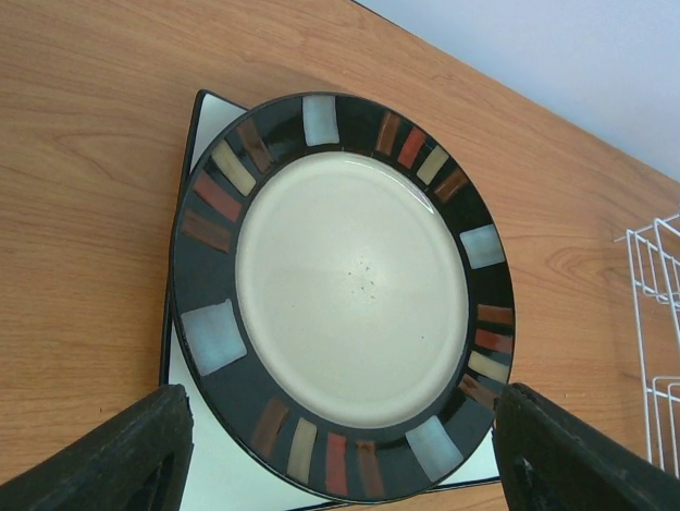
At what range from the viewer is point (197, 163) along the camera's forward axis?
0.194 meters

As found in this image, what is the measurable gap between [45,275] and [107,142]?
0.252ft

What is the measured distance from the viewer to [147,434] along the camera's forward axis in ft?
0.243

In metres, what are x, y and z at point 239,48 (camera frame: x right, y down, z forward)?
(-0.068, -0.141, 0.287)

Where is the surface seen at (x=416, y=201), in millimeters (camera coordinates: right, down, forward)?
(51, -36, 285)

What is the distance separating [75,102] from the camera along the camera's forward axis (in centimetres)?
22.0

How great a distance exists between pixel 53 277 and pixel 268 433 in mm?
122

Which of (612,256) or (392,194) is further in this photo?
(612,256)

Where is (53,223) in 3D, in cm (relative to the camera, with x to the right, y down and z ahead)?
(-13.7, -1.5, 20.0)

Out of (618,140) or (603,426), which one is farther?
(618,140)

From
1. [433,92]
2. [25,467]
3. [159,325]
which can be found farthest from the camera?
[433,92]

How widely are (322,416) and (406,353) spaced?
2.65 inches

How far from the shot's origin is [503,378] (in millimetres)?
266

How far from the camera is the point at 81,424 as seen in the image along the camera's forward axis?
0.605 ft

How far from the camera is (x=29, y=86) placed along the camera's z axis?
210 millimetres

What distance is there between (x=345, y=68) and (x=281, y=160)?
0.148 metres

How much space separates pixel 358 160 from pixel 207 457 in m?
0.181

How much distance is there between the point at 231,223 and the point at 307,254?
0.046 metres

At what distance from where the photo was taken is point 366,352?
0.236 m

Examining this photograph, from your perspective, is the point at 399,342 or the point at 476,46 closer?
the point at 399,342

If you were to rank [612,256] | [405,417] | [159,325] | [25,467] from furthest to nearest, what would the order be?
[612,256] → [405,417] → [159,325] → [25,467]

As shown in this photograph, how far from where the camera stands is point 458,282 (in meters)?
0.286

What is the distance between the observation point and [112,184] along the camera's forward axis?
0.219 metres
